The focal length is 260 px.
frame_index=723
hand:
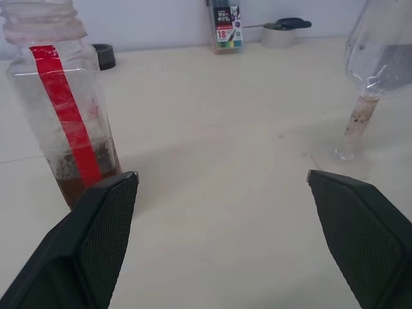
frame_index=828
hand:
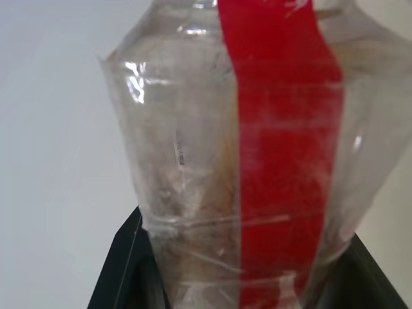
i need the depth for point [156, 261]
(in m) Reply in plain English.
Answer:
0.068 m from the camera.
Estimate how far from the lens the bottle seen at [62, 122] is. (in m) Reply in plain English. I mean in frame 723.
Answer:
Its depth is about 0.156 m.
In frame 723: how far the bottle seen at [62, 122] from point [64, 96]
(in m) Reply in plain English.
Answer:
It comes to 0.018 m.
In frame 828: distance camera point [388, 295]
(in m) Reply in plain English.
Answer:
It's roughly 0.063 m from the lens.
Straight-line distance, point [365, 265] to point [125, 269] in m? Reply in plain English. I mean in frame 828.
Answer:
About 0.062 m apart.
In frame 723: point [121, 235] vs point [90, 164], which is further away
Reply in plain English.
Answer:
The farther one is point [90, 164].
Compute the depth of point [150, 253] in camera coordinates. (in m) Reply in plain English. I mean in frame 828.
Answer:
Roughly 0.065 m from the viewpoint.
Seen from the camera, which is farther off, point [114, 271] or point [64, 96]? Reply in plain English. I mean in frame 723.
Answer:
Point [64, 96] is more distant.
